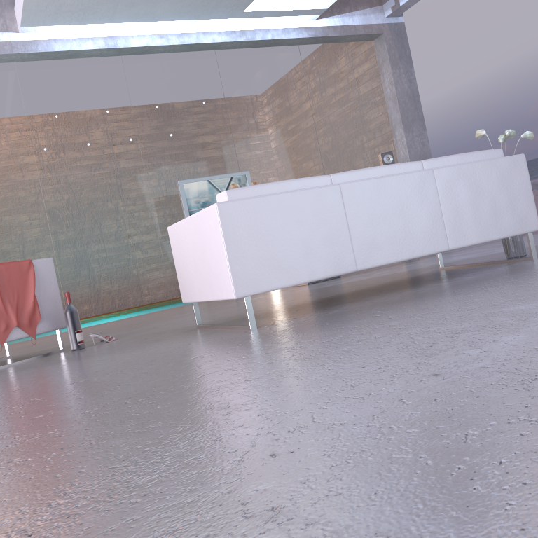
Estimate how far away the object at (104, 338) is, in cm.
473.8
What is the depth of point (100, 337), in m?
4.88
